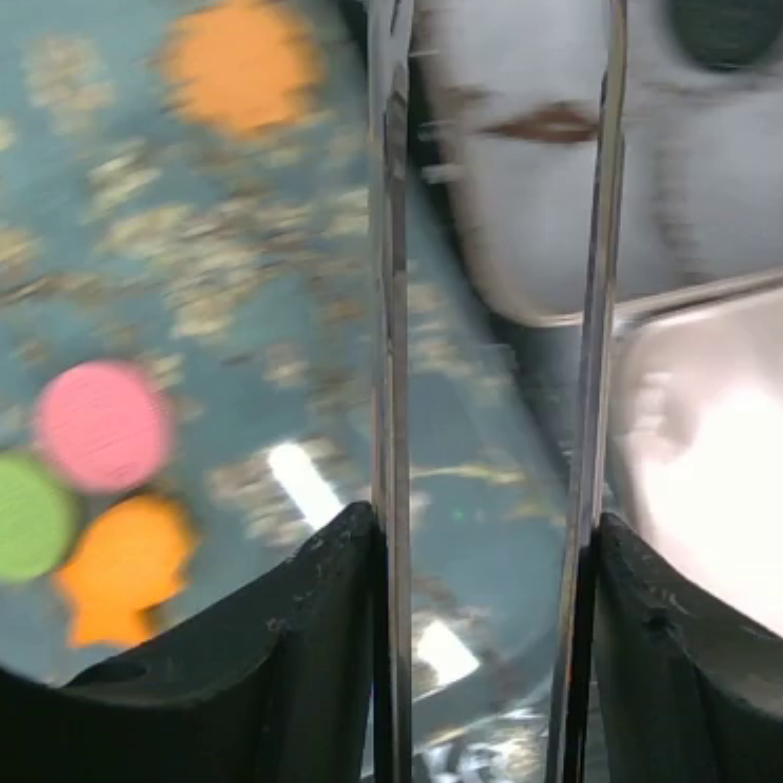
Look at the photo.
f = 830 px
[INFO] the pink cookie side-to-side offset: 134 mm to the left
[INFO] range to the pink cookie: 278 mm
